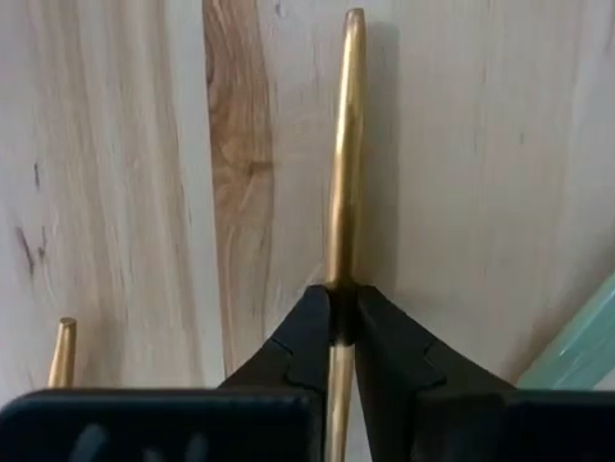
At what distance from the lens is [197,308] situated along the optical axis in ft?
0.340

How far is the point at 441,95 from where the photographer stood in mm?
90

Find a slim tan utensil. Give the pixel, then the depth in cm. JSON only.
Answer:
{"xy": [345, 154], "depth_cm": 9.0}

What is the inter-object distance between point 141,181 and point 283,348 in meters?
0.054

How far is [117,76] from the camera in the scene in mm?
92

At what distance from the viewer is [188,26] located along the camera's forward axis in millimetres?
89

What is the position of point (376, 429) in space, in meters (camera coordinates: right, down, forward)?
(0.013, 0.037, 0.077)

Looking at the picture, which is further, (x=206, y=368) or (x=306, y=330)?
(x=206, y=368)

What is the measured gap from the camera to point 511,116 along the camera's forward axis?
91 mm

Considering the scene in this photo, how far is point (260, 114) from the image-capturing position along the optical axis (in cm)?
9.2

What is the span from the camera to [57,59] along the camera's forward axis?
0.299ft

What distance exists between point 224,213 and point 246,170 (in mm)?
12

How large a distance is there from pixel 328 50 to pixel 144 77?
0.041 meters

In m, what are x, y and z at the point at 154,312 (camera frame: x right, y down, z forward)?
(-0.039, 0.021, 0.104)

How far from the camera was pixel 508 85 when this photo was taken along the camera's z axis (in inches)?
3.52

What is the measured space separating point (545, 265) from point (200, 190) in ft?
0.273

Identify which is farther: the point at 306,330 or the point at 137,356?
the point at 137,356
